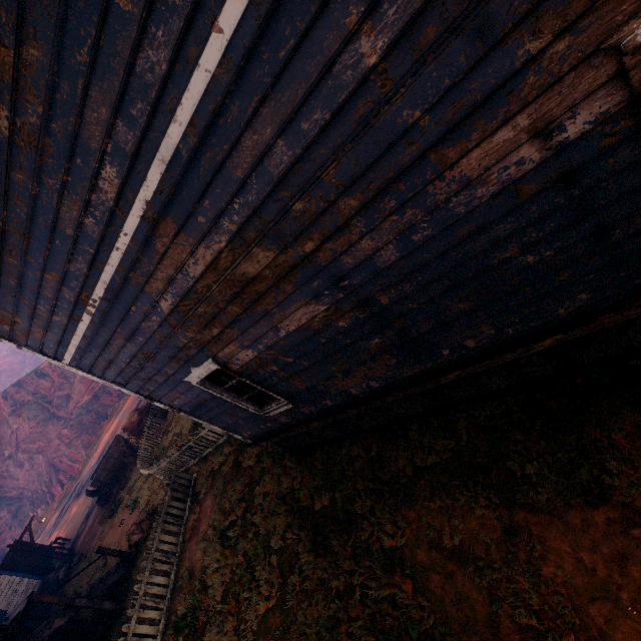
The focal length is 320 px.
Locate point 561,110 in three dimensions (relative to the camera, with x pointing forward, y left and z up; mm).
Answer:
(2070, -1556, 1355)

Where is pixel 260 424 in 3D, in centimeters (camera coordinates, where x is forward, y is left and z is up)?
(660, 123, -213)

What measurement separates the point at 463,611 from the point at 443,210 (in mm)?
4796

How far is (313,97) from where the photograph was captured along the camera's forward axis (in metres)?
2.20

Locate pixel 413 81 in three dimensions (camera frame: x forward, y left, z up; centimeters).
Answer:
(205, -59, 153)

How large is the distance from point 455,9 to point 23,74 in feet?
9.68

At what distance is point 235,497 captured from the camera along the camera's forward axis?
8.37 meters

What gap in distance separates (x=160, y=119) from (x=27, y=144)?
1295 millimetres

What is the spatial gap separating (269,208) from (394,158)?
1133 mm

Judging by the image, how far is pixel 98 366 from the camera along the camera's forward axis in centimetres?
558

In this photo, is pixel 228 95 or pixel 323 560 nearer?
pixel 228 95

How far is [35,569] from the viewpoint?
1841 cm

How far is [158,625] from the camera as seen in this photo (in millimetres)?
8258

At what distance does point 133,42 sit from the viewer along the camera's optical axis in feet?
6.84

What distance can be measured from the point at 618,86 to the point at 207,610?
34.3 ft

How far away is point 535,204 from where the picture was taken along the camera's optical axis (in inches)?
101

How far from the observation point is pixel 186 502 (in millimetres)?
11125

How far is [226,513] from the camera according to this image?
27.5 feet

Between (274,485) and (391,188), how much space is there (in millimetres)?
7400

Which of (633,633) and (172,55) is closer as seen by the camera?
(172,55)

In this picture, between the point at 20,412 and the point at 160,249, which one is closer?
the point at 160,249

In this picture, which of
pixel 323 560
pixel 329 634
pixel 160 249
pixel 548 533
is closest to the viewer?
pixel 160 249

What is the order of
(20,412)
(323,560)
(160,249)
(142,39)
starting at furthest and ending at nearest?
(20,412), (323,560), (160,249), (142,39)
